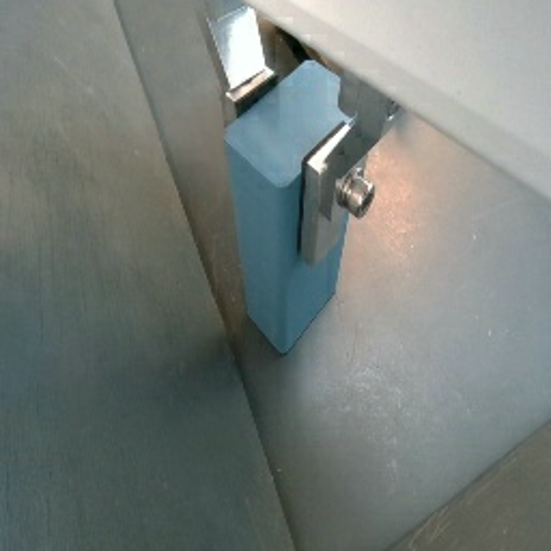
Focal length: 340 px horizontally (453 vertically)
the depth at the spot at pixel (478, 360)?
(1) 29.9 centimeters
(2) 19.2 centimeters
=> 2
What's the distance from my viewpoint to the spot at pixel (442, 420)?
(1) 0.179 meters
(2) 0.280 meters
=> 1
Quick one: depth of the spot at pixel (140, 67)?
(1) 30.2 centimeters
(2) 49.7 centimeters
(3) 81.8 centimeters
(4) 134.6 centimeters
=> 1
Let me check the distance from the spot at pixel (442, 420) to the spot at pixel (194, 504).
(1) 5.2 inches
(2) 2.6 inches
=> 1
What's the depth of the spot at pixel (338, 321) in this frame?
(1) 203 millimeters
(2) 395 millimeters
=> 1
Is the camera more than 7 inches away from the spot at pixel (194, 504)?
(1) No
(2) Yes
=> 1
